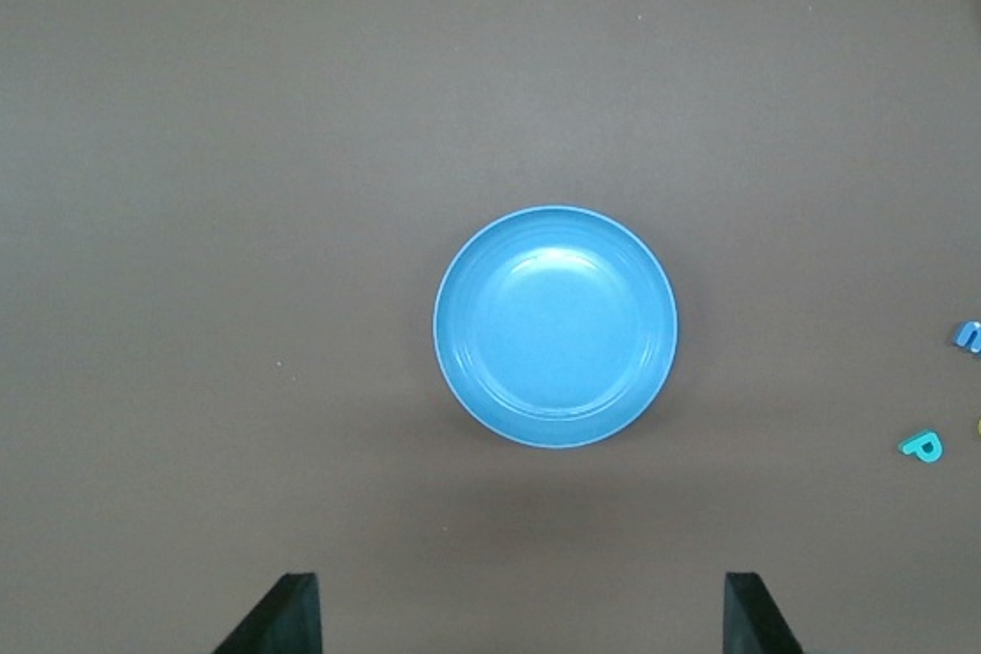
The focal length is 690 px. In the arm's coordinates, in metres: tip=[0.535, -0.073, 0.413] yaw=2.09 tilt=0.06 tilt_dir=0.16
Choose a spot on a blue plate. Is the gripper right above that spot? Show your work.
Blue plate: at (555, 304)
Spot straight below the gripper: (566, 332)
Offset right in the picture: about -0.009 m
Offset up in the picture: about 0.023 m
Picture right, in the arm's axes = (cos(yaw), sin(yaw)) = (cos(2.09), sin(2.09)) = (-0.496, 0.868)
Picture up, in the arm's axes = (-sin(yaw), cos(yaw)) = (-0.868, -0.496)
Move = offset right * picture right + offset up * picture up = -0.009 * (-0.496, 0.868) + 0.023 * (-0.868, -0.496) = (-0.015, -0.019) m
Goal = tip + move = (0.535, -0.073) + (-0.015, -0.019) = (0.520, -0.092) m
Length of the move = sqrt((-0.015)^2 + (-0.019)^2) = 0.024 m
Lined up (within 0.02 m)? 0.024 >= 0.02, so no
